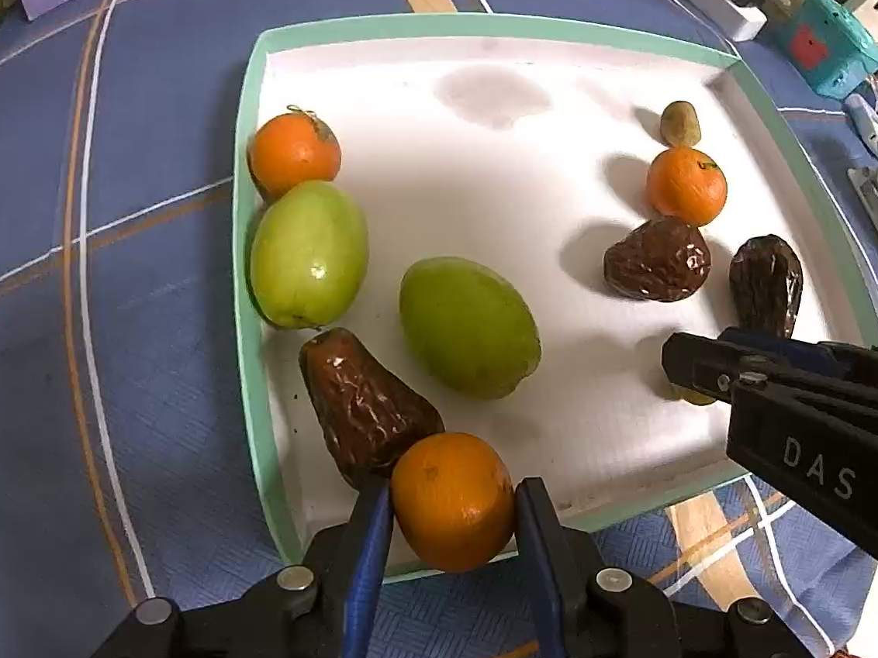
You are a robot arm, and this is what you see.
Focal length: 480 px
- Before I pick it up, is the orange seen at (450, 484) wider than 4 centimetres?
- No.
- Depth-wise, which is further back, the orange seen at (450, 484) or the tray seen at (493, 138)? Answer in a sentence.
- Between the orange seen at (450, 484) and the tray seen at (493, 138), the one lying at greater depth is the tray.
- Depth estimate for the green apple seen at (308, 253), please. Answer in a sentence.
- The distance from the camera to the green apple seen at (308, 253) is 13.4 centimetres.
